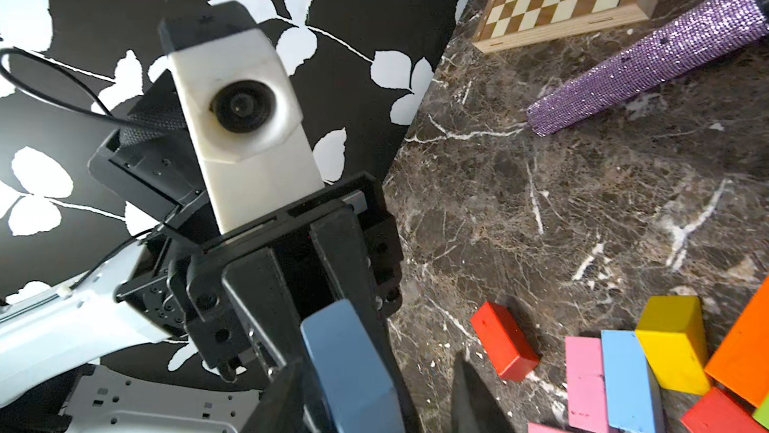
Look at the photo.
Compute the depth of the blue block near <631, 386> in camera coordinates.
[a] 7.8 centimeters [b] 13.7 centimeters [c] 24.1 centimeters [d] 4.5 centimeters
c
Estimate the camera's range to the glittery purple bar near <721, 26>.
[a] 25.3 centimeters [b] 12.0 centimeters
a
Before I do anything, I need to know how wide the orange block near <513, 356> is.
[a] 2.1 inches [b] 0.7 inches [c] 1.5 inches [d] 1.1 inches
c
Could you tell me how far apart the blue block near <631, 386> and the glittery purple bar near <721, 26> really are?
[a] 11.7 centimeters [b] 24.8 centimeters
b
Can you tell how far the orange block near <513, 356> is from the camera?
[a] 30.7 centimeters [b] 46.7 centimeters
a
